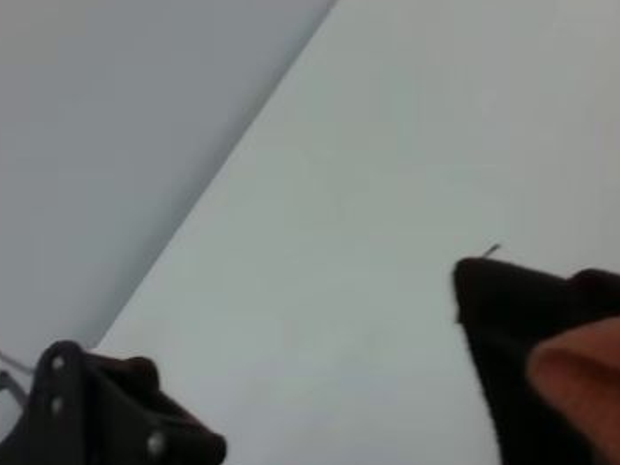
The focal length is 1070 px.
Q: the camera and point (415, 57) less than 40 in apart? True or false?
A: True.
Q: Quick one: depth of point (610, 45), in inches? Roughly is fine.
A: Approximately 21 in.
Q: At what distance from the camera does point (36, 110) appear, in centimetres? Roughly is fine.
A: Approximately 72 cm.
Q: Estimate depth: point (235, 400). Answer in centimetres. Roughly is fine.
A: Somewhere near 59 cm.
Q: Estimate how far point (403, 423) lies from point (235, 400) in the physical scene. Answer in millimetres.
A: approx 131 mm
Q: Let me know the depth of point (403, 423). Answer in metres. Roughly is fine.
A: The depth is 0.49 m.
